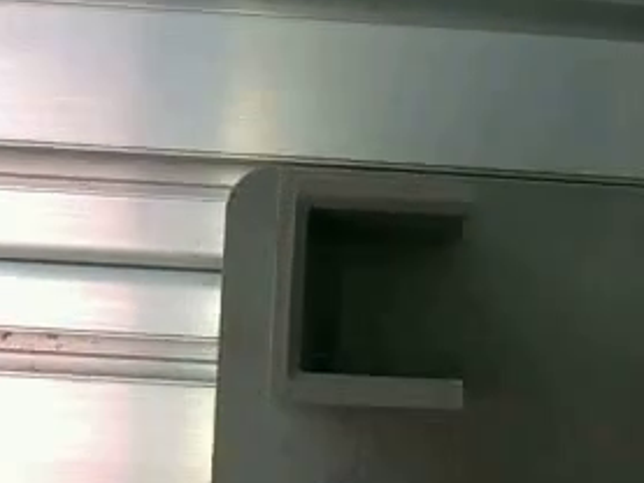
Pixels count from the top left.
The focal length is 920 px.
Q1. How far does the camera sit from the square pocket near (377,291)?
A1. Depth: 193mm.

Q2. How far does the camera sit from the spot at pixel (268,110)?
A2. Depth: 205mm.

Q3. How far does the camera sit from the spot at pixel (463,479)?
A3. Depth: 187mm.

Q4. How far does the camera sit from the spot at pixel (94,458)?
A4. Depth: 197mm.

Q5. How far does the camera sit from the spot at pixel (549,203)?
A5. Depth: 194mm.

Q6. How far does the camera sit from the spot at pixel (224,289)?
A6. Depth: 195mm.

